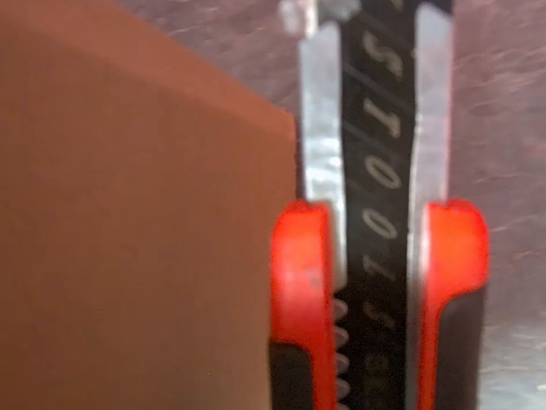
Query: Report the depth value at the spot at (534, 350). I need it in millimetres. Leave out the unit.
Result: 117
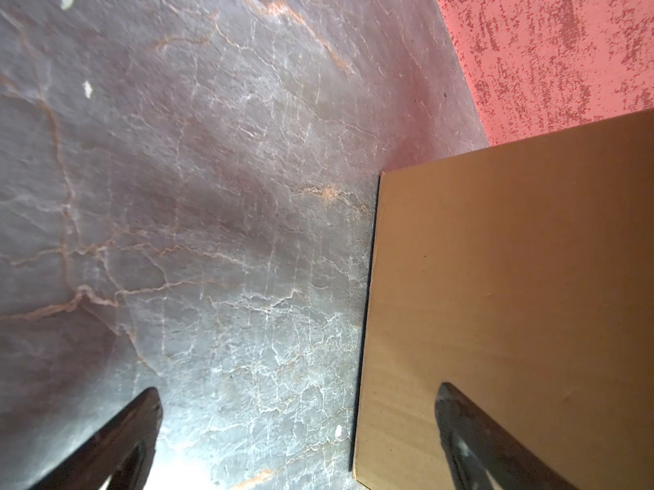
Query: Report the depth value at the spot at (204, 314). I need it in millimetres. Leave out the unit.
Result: 129
